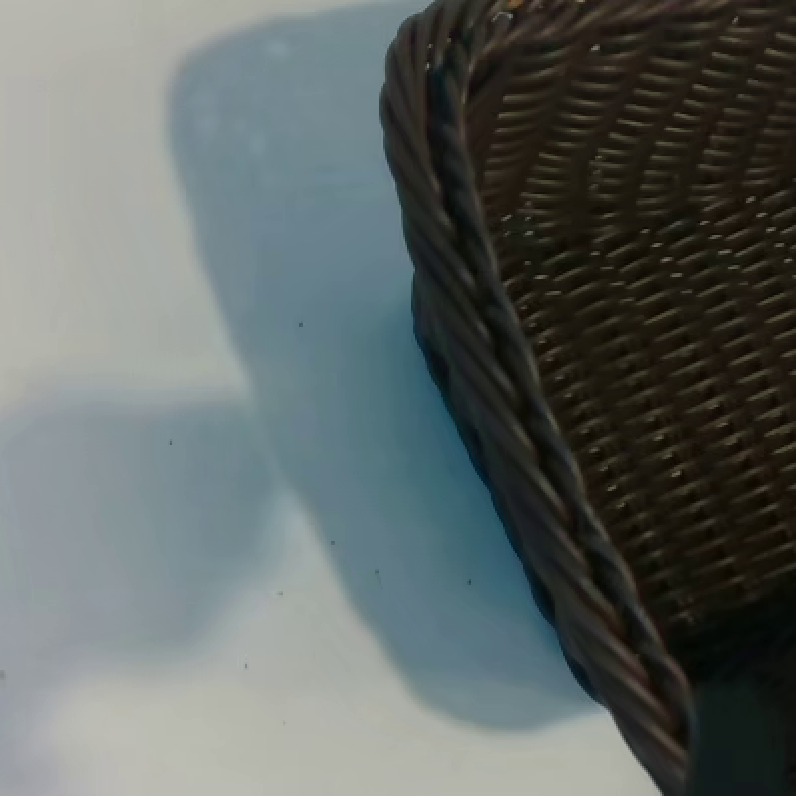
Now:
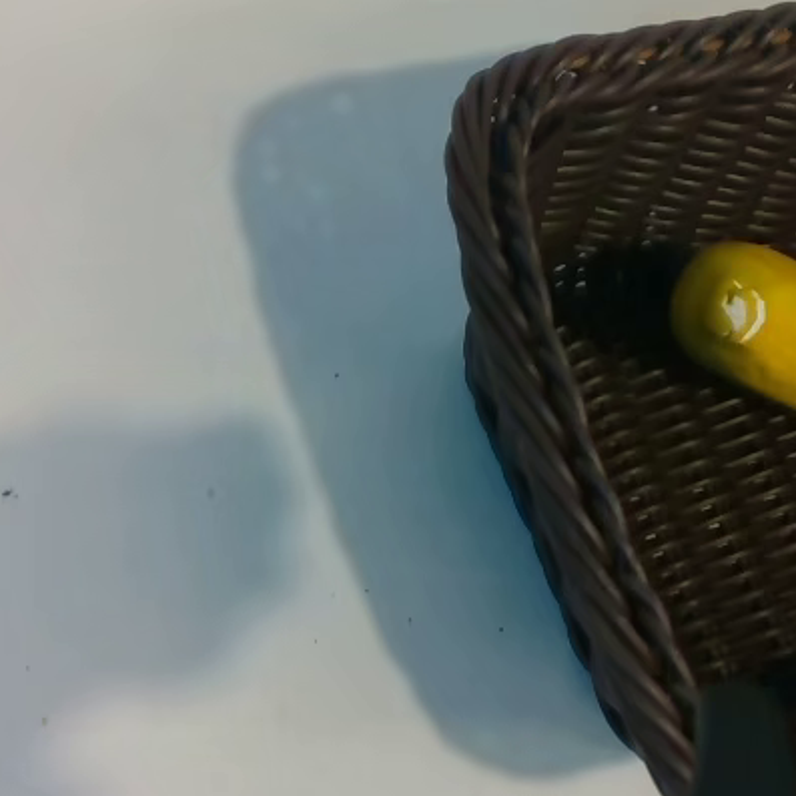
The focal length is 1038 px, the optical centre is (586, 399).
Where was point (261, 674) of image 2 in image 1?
[223, 641]
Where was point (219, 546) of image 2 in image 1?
[173, 514]
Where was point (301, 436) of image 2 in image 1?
[252, 398]
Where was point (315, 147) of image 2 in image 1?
[250, 98]
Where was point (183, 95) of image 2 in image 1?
[107, 48]
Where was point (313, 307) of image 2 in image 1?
[257, 266]
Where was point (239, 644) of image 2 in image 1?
[199, 612]
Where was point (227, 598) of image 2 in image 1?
[184, 567]
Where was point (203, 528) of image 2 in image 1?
[155, 497]
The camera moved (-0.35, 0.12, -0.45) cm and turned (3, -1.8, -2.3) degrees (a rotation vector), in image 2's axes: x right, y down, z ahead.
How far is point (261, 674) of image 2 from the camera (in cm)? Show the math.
Match in image 1: (223, 641)
Lens distortion: small
With the camera's turn undone = (223, 641) rotated by (-3, 1.8, 2.3) degrees = (244, 682)
Shift in x = 244 - 261 = -17 px
Pixels from centre = 244 - 586 = -342 px
Depth = (focal length * move right - pixels from centre * move ahead) / shift = (1038 * (-0.35) - (-342) * (-0.45)) / (-17) = (-363.3 - 153.9) / (-17) = -517.2 / (-17) = 30.4 cm
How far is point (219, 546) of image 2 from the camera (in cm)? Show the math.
Match in image 1: (173, 514)
Lens distortion: small
With the camera's turn undone = (173, 514) rotated by (-3, 1.8, 2.3) degrees = (202, 552)
Shift in x = 202 - 219 = -17 px
Pixels from centre = 202 - 586 = -384 px
Depth = (focal length * move right - pixels from centre * move ahead) / shift = (1038 * (-0.35) - (-384) * (-0.45)) / (-17) = (-363.3 - 172.8) / (-17) = -536.1 / (-17) = 31.5 cm
